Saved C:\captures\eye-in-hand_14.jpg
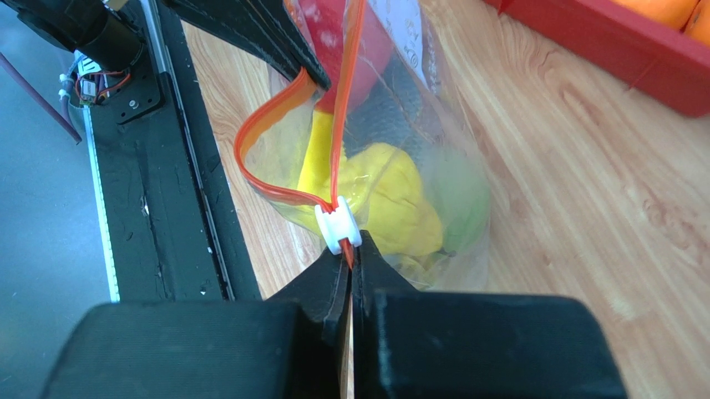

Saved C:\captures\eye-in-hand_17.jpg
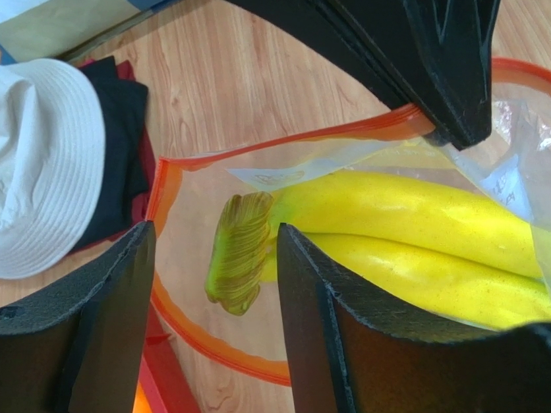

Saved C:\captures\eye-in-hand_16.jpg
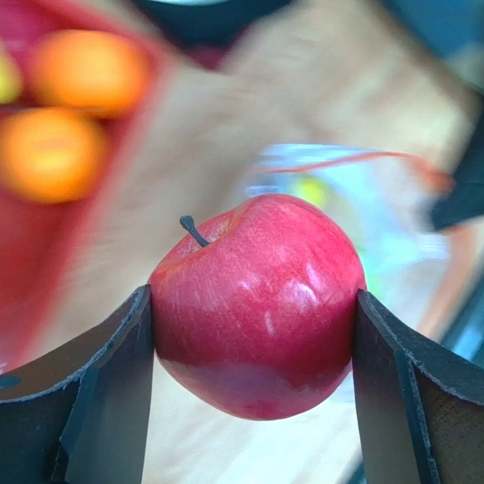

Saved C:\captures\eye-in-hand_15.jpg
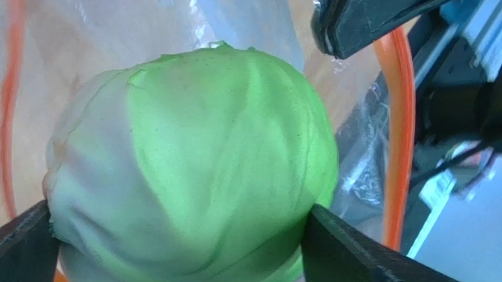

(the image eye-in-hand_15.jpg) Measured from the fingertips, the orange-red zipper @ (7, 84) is 22 cm away.
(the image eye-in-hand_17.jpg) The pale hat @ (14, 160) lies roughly 39 cm from the fingertips.
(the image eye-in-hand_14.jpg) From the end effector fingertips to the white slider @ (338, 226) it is 3 cm.
